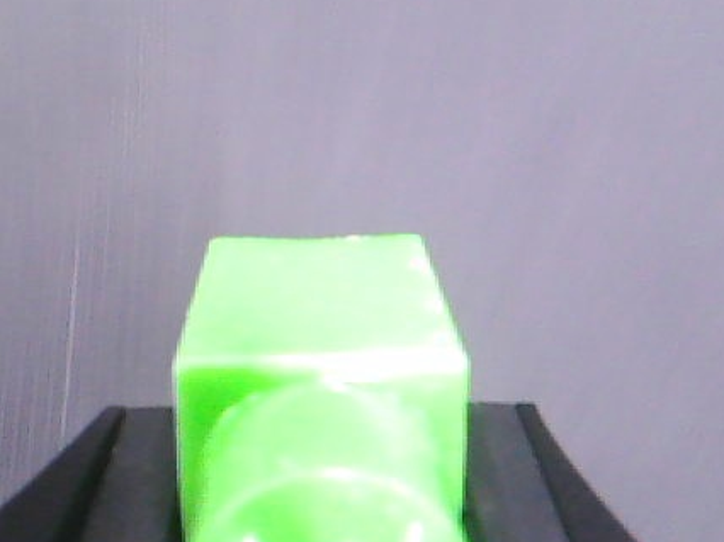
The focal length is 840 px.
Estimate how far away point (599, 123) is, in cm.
31.6
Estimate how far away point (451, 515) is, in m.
0.08
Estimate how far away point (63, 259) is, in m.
0.29
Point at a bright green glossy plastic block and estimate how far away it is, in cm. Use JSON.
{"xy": [322, 362], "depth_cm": 9.0}
